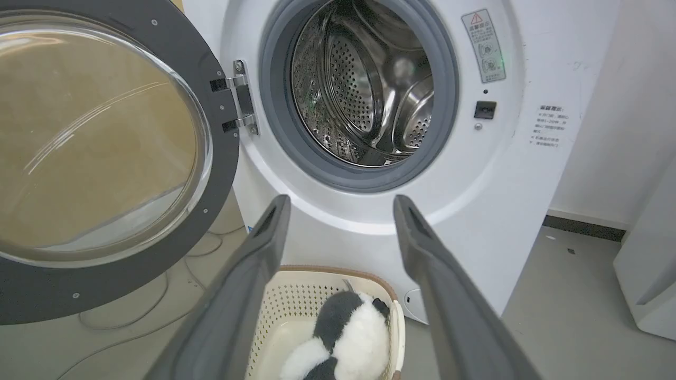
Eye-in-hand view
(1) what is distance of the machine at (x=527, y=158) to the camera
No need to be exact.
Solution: 306 millimeters from the camera.
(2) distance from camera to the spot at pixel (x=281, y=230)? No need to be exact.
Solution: Approximately 96 millimeters.
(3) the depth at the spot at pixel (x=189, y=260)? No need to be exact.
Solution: About 804 millimeters.
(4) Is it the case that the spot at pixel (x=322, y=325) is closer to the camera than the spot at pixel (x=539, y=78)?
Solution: no
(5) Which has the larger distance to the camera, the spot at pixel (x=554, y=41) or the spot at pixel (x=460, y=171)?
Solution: It would be the spot at pixel (x=460, y=171).
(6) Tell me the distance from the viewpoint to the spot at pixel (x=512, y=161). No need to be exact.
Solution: Looks like 317 millimeters.
